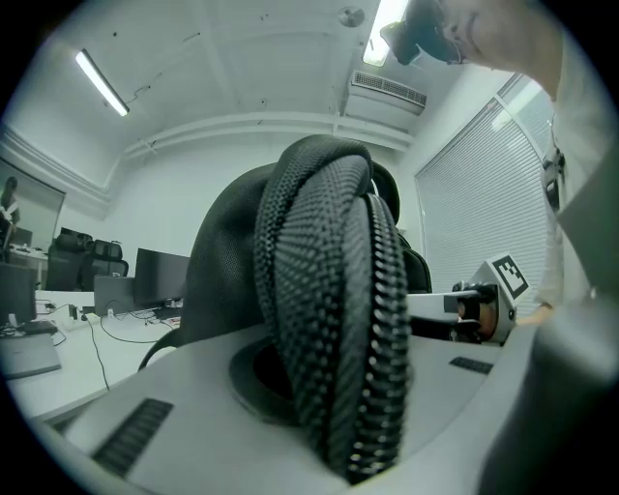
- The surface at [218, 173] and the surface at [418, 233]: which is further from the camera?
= surface at [218, 173]
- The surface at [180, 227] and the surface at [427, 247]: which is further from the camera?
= surface at [180, 227]
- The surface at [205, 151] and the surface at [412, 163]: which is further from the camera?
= surface at [205, 151]
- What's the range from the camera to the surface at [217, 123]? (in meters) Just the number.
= 1.24
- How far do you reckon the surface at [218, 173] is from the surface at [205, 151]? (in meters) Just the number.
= 0.59
